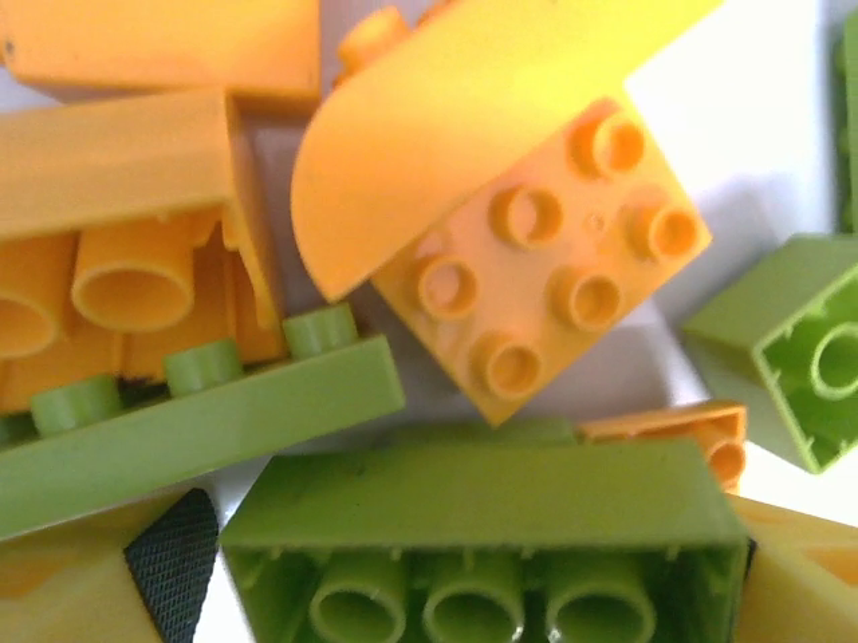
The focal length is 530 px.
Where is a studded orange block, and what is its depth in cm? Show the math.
Position in the image: (550, 268)
Edges: (432, 353), (664, 159)
Size in pixels = sqrt((664 - 432)**2 + (353 - 159)**2) = 302 px
Real size ~ 4.7 cm
Distance from the camera = focal length * real size / size in pixels = 530 * 4.7 / 302 = 8.2 cm
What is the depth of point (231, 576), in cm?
6.7
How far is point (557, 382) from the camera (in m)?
0.105
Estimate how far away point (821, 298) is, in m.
0.088
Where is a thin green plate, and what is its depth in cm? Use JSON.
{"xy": [201, 415], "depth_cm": 6.3}
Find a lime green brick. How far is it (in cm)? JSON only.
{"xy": [483, 509], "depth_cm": 6.7}
